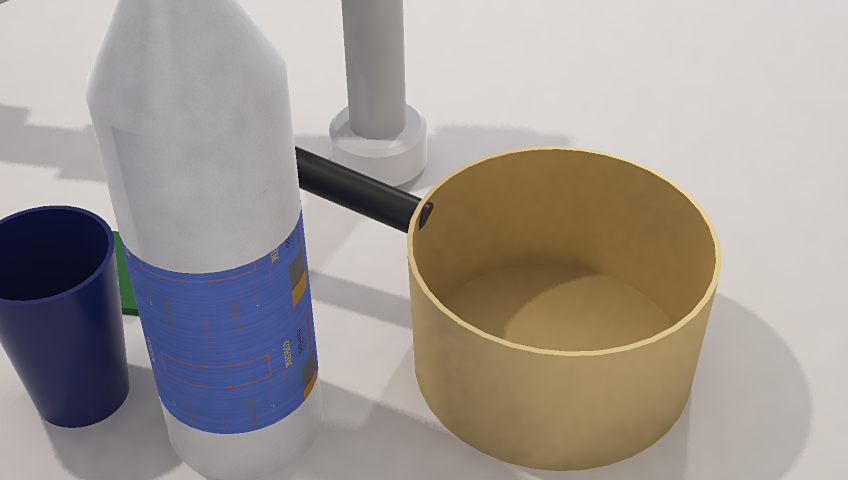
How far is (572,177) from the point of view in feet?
2.341

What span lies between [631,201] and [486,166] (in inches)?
3.55

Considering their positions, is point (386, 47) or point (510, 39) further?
point (510, 39)

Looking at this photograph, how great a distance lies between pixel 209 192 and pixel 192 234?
0.98 inches

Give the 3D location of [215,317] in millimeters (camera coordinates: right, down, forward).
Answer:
(-99, 37, 557)

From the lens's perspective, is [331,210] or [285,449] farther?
[331,210]

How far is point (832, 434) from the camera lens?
0.659m

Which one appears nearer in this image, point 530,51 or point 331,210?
point 331,210

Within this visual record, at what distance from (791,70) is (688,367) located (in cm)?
38.8

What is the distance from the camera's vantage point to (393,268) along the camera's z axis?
0.765 meters

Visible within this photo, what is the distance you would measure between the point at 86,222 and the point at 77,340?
0.220ft

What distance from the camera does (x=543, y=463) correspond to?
64.0cm

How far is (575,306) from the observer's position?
0.731 m

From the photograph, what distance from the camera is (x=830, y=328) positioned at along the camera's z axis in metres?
0.720

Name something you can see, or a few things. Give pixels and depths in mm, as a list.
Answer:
- cup (67, 326): 607 mm

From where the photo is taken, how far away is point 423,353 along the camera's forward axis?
0.652 m

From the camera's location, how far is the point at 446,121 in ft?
2.903

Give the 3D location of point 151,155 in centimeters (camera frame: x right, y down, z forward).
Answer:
(-11.4, -3.5, 49.4)
